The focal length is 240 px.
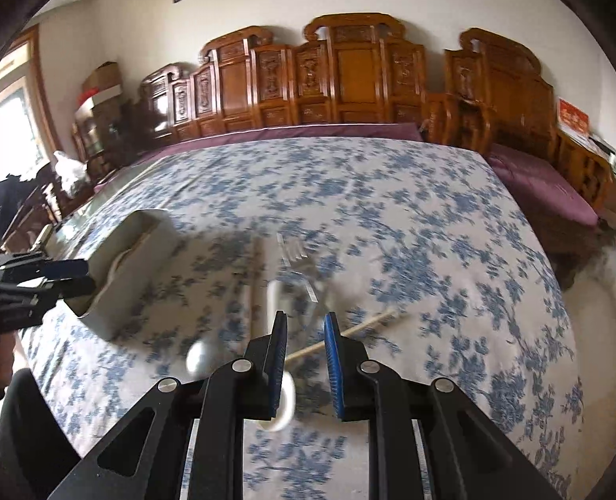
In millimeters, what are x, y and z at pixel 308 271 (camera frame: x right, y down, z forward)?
(1, 23, 270)

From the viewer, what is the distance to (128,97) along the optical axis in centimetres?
135.6

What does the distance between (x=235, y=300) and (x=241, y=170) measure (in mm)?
357

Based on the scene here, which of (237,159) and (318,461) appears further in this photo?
(237,159)

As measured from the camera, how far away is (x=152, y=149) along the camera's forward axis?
5.052 ft

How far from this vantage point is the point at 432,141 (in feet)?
2.587

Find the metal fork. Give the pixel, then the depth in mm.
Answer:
[295, 254], 292 mm

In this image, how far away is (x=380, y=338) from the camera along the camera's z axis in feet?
0.656

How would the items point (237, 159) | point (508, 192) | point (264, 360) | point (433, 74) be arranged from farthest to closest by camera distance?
point (433, 74) → point (237, 159) → point (508, 192) → point (264, 360)

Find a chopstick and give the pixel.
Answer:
[346, 333]

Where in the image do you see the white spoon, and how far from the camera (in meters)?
[273, 297], 0.248 meters

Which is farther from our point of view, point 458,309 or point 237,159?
point 237,159

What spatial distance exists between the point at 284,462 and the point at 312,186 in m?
0.389

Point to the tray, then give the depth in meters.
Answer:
(141, 247), 0.264 meters

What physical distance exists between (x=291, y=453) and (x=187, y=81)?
187.1cm

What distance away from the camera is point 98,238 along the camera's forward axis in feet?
1.366

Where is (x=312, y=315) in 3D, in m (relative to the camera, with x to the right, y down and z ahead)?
(0.004, 0.063, 0.228)

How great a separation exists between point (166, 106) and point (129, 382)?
188.1 centimetres

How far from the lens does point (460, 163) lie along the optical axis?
0.446 m

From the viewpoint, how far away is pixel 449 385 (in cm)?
6.1

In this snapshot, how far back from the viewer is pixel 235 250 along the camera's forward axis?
12.32 inches
